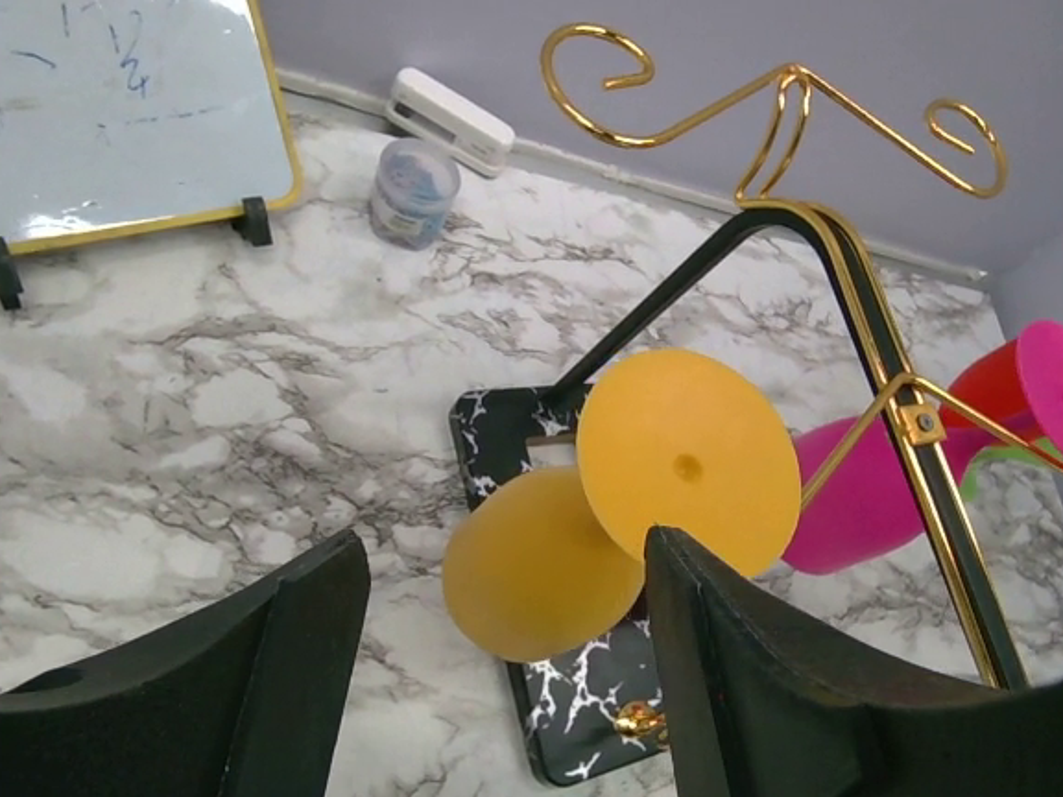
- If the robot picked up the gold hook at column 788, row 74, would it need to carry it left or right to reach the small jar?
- left
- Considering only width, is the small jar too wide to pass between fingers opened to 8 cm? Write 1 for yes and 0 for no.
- 0
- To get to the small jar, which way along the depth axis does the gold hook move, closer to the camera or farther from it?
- farther
